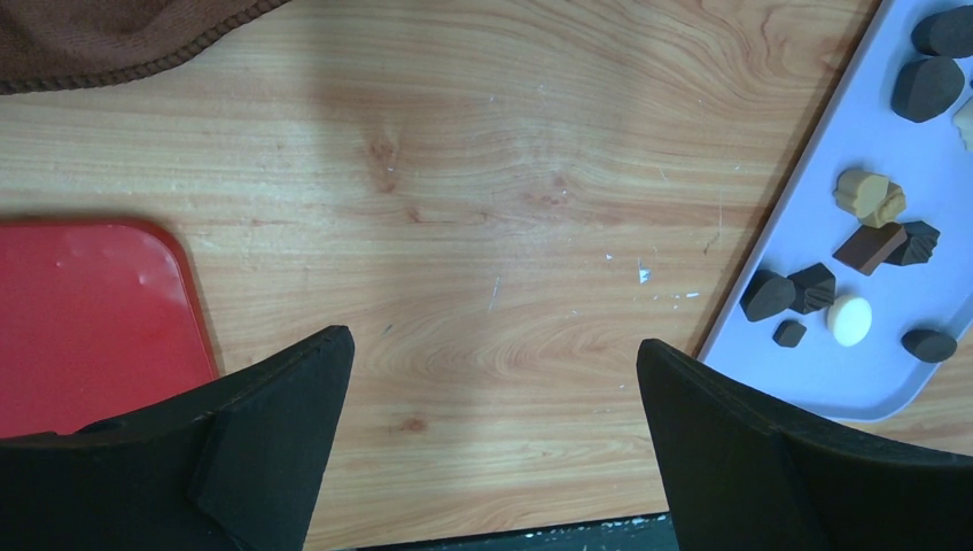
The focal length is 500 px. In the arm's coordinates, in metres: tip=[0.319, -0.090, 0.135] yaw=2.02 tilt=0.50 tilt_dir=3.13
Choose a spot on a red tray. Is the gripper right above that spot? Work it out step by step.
Red tray: pixel (106, 350)
Where the gripper would land: (440, 218)
Error right in the image: about -0.174 m
Error up in the image: about -0.062 m
Image right, in the arm's axes = (cos(yaw), sin(yaw)) = (cos(2.02), sin(2.02)) = (-0.434, 0.901)
Image up, in the arm's axes = (-sin(yaw), cos(yaw)) = (-0.901, -0.434)
Move = error right * image right + error up * image up = -0.174 * (-0.434, 0.901) + (-0.062) * (-0.901, -0.434) = (0.131, -0.130) m
Target = tip + move = (0.319, -0.090) + (0.131, -0.130) = (0.450, -0.220) m
Length of the move = sqrt(0.131^2 + (-0.130)^2) = 0.185 m
Lined up (within 0.02 m)? 0.185 >= 0.02, so no
